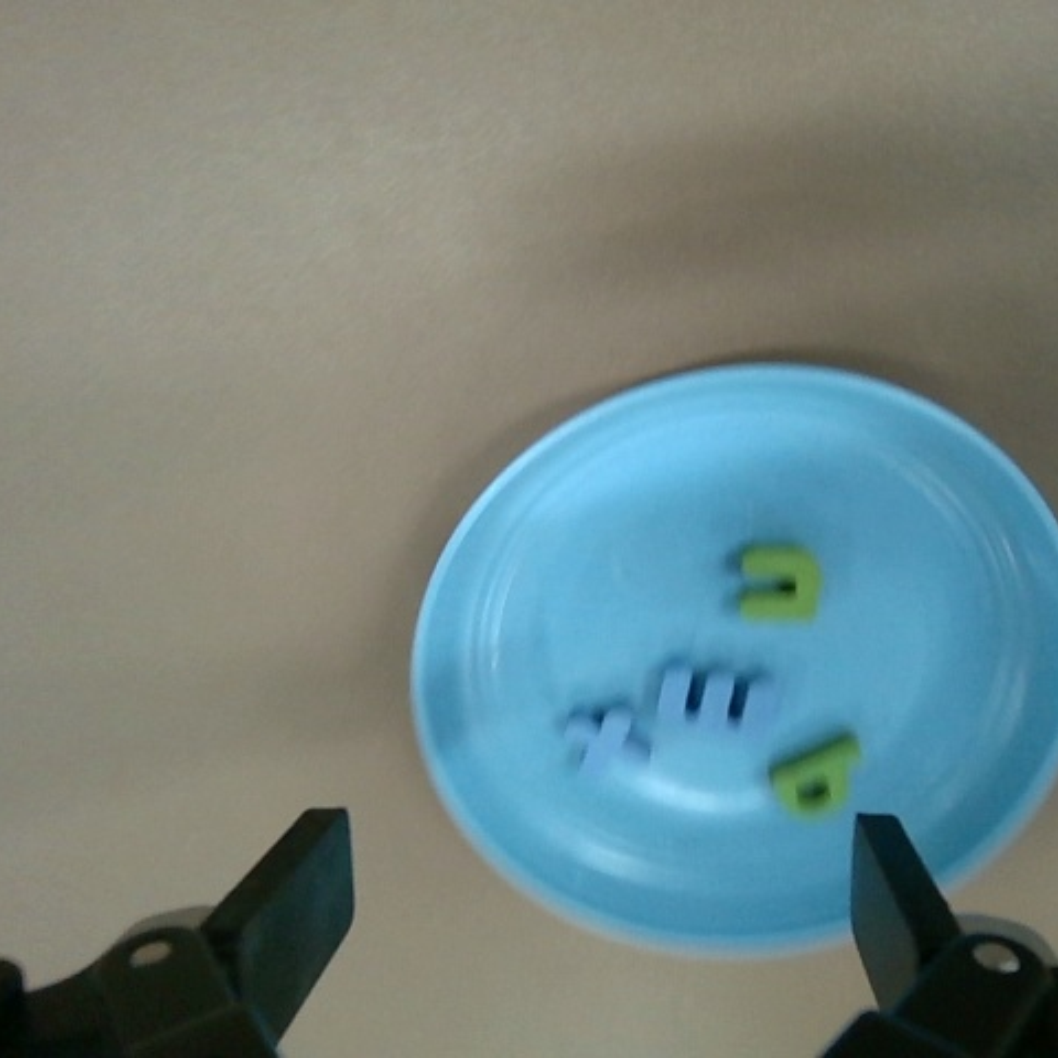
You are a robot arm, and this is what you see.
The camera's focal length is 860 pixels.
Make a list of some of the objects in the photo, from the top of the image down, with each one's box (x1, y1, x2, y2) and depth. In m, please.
- green letter: [738, 544, 822, 622]; 0.265 m
- green letter: [769, 734, 862, 816]; 0.292 m

